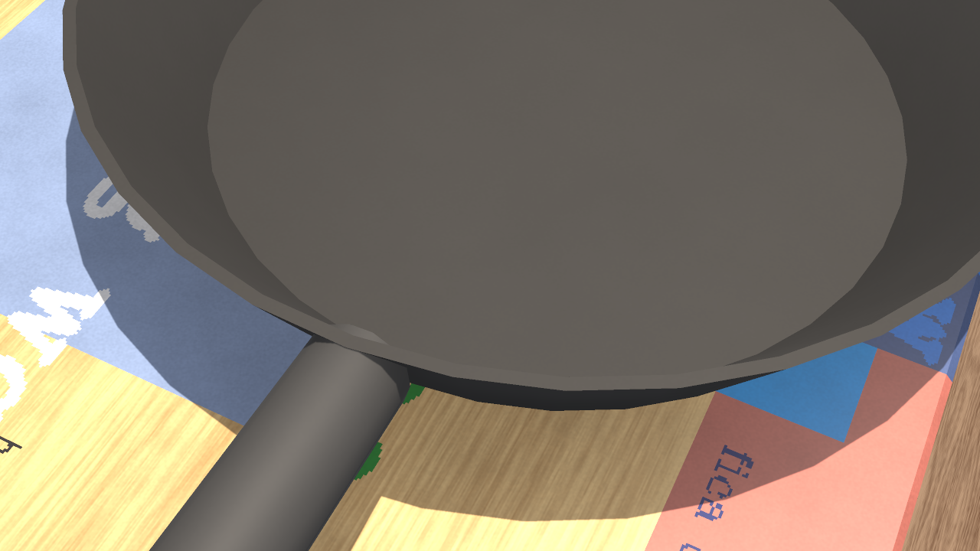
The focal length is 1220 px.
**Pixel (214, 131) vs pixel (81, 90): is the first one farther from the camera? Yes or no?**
yes

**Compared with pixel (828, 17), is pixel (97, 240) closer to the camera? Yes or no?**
yes

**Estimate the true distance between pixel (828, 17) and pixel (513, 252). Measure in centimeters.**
It's about 12.9 centimetres.

